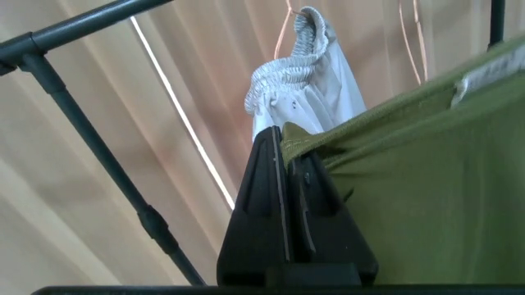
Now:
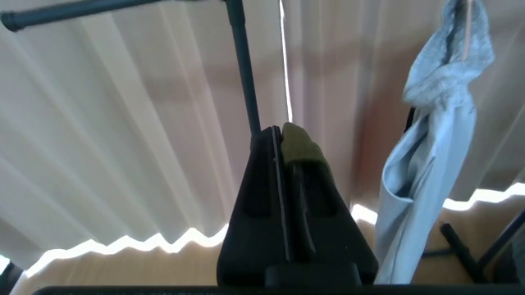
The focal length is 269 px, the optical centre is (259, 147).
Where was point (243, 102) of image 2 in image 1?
[159, 179]
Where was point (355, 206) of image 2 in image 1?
hidden
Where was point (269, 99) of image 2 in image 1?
[187, 169]
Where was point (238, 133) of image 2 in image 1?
[166, 216]
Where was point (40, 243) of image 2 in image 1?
out of view
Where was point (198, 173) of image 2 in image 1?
[138, 277]
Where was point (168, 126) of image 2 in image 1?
[84, 231]
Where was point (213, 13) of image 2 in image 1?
[93, 100]
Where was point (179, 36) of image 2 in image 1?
[64, 131]
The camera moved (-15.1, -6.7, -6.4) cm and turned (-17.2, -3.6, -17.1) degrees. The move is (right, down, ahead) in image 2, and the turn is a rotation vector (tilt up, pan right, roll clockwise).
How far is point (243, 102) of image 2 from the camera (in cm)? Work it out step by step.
Match in image 1: (159, 179)
Lens distortion: small
With the camera's turn undone = (159, 179) rotated by (17.2, 3.6, 17.1) degrees = (183, 70)
Shift in x = 183 - 243 = -60 px
Pixels from centre = 183 - 259 = -76 px
Depth = (focal length * move right - pixels from centre * move ahead) / shift = (269 * (-15.1) - (-76) * (-6.4)) / (-60) = (-4061.9 - 486.4) / (-60) = -4548.3 / (-60) = 75.8 cm
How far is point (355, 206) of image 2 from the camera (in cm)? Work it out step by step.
Match in image 1: hidden, so can't triangulate
Estimated depth ≈ 115.5 cm
